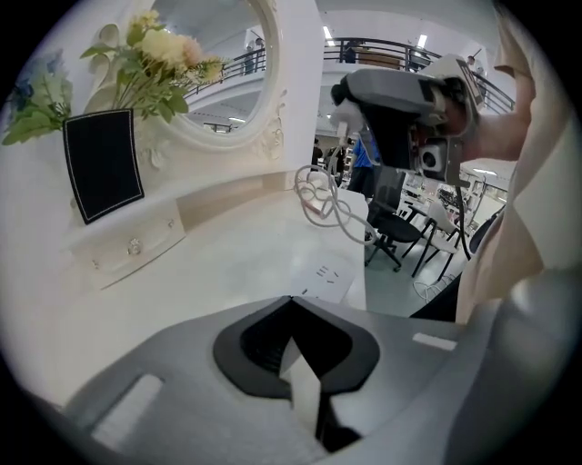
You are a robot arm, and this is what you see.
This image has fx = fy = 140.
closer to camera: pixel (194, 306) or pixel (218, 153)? Pixel (194, 306).
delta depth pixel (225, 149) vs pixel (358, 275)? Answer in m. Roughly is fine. 0.14 m.
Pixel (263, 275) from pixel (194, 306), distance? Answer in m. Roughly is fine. 0.09 m.
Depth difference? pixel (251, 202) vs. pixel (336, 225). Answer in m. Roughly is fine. 0.08 m.
